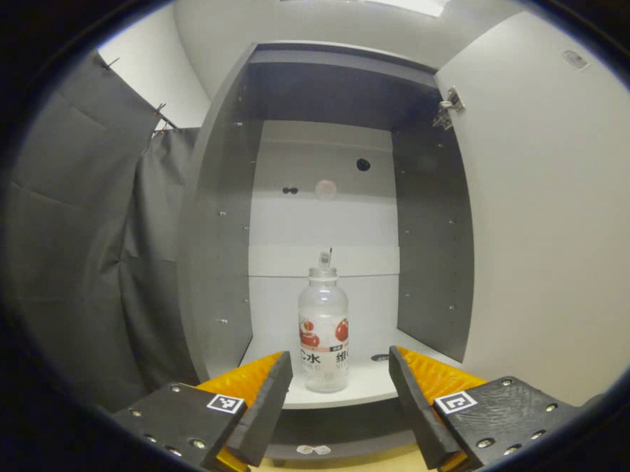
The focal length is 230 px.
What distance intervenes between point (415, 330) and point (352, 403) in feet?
0.827

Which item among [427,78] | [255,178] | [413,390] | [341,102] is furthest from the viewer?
[255,178]

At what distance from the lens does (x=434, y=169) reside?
0.352 m

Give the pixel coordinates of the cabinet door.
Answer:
(563,215)

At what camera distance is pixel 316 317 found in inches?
9.47

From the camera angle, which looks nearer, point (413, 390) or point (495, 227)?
point (413, 390)

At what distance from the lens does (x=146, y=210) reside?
0.803 metres

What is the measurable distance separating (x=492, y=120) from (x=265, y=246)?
0.489 m

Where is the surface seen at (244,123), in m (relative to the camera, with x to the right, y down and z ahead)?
(-0.127, -0.217, 0.333)

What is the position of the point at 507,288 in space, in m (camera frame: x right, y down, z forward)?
(0.225, 0.073, 0.189)

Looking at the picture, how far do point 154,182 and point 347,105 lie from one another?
95.3cm

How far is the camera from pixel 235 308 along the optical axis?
0.340 metres

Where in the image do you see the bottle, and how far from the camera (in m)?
[323, 332], 0.236 m

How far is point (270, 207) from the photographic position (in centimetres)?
49.9

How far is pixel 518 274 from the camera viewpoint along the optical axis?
0.174 m

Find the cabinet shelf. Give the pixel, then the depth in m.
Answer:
(372, 389), 0.238 m

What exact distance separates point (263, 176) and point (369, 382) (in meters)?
0.511

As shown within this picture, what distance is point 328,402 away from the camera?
8.50 inches

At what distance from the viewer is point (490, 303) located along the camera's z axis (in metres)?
0.214

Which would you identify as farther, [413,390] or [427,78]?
[427,78]
